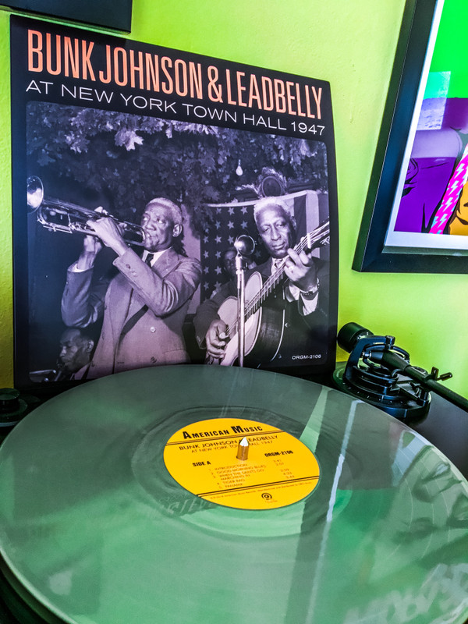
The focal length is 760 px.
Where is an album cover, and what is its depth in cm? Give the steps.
Position in the image: (167, 210)
Endpoints: (11, 23), (317, 372)
Apparent span = √((317 − 11)² + (372 − 23)²) = 464 px
True span ≈ 42.0 cm
Distance from the camera = focal length × true span / apparent span = 760 × 42.0 / 464 = 68.8 cm
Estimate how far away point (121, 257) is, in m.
0.671
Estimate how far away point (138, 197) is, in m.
0.673
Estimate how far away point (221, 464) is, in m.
0.559
